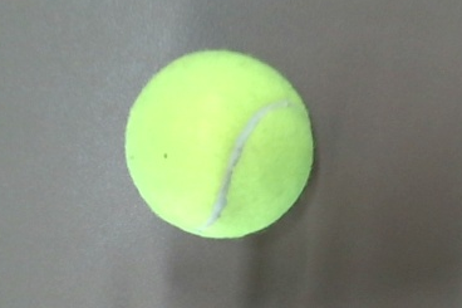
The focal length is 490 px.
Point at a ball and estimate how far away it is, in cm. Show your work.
Pixel: (221, 141)
Edge pixels: (124, 144), (313, 144)
Apparent size = 313 - 124 = 189 px
True size: about 6.5 cm
Depth = focal length * true size / apparent size = 490 * 6.5 / 189 = 16.9 cm
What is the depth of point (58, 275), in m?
0.21
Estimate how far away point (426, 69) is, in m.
0.21
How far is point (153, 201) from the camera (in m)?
0.17
